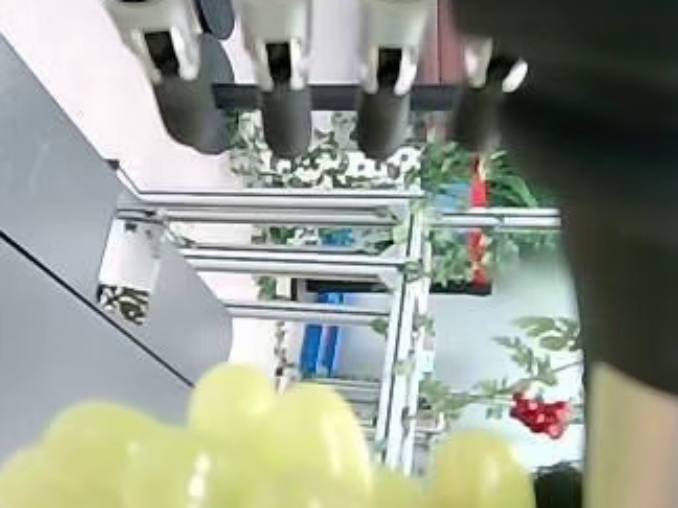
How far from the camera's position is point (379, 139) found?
17.8cm

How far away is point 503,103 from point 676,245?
0.02 metres

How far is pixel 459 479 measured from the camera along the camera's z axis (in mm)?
107

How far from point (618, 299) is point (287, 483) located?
0.226 feet

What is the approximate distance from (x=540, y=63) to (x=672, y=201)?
17 millimetres

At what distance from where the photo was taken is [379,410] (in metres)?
1.00

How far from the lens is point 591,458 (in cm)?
6.9

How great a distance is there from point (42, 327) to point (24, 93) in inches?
6.81

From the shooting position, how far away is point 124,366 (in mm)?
633

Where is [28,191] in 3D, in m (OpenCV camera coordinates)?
(-0.230, -0.044, 0.513)

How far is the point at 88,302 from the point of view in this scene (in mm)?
581

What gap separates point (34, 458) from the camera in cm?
12.4

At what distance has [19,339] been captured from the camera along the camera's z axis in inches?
19.79

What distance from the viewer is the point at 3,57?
0.50 meters

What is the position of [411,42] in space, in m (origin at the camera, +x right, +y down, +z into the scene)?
(0.016, -0.046, 0.155)

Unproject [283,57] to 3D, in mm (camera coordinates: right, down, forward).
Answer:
(-12, -43, 158)
